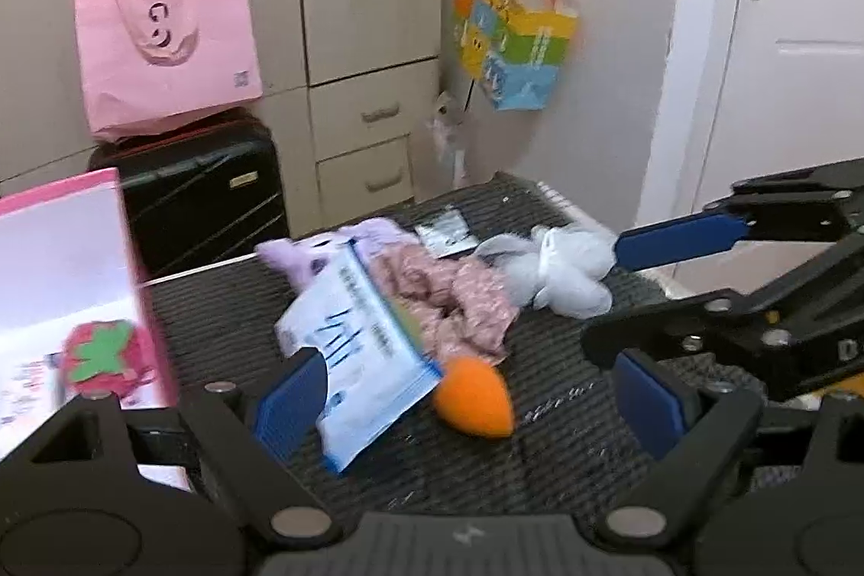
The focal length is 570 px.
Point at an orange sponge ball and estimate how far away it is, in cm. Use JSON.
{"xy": [472, 402], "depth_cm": 30.2}
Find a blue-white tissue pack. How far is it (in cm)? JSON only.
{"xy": [379, 371], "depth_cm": 29.0}
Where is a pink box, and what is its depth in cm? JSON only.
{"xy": [14, 274], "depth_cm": 31.7}
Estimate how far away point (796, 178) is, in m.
0.225
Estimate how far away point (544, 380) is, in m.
0.350
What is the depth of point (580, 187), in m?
1.068
